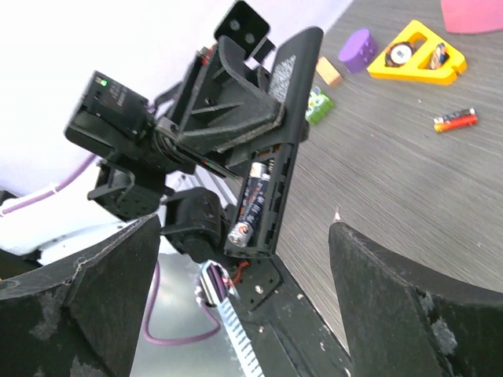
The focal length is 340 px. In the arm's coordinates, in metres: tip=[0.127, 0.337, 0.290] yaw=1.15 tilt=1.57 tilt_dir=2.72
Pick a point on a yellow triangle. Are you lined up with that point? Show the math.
Yellow triangle: pixel (413, 71)
Where the gripper would land if lowered vertically: (272, 245)
Error right in the image ~ 0.084 m
Error up in the image ~ 0.334 m
Image right, in the arm's axes = (cos(yaw), sin(yaw)) = (cos(1.15), sin(1.15)) = (0.408, 0.913)
Image up, in the arm's axes = (-sin(yaw), cos(yaw)) = (-0.913, 0.408)
Move = error right * image right + error up * image up = 0.084 * (0.408, 0.913) + 0.334 * (-0.913, 0.408) = (-0.271, 0.213) m
Target = tip + move = (0.127, 0.337) + (-0.271, 0.213) = (-0.144, 0.550) m
Length of the move = sqrt((-0.271)**2 + 0.213**2) = 0.345 m
Lined up (within 0.02 m)? 0.345 >= 0.02, so no
